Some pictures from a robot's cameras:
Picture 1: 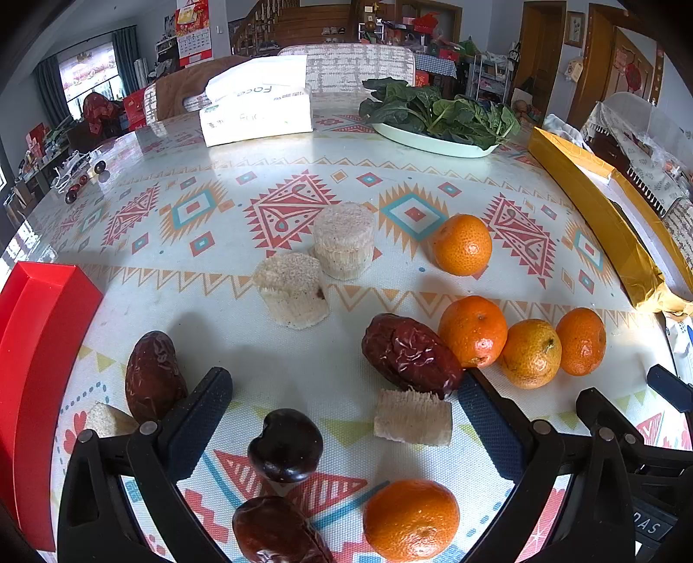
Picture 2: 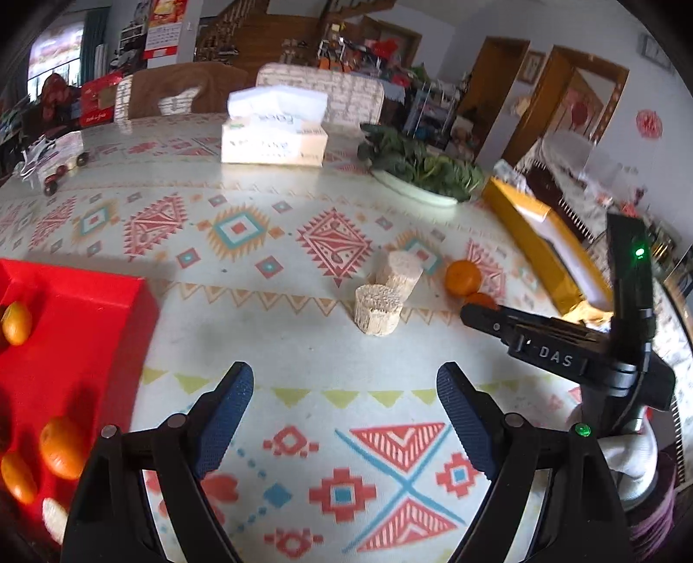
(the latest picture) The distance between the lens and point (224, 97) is 58.2 centimetres.
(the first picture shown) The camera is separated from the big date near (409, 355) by 9.7 centimetres.
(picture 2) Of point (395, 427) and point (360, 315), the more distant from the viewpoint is point (360, 315).
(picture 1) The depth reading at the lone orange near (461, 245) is 12.9 centimetres.
